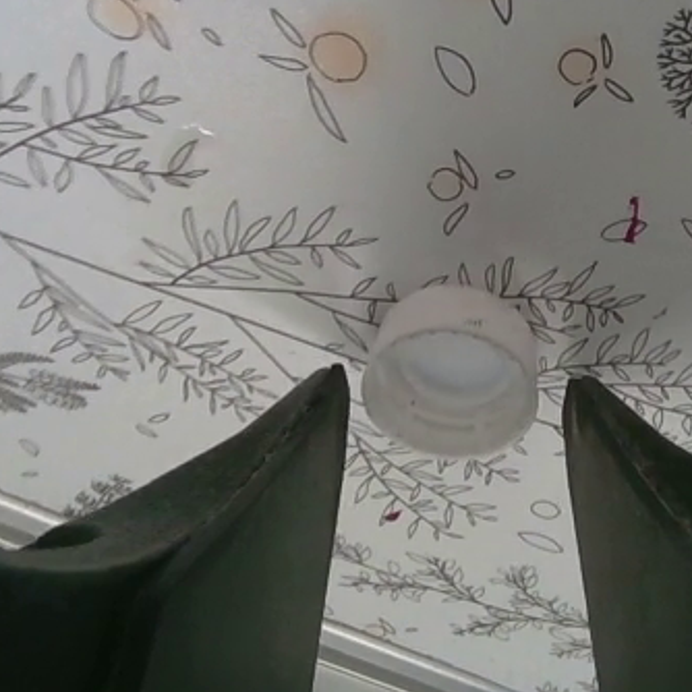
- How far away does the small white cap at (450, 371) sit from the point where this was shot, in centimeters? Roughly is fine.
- Depth: 14 centimeters.
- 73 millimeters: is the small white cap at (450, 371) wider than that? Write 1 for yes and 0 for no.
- 0
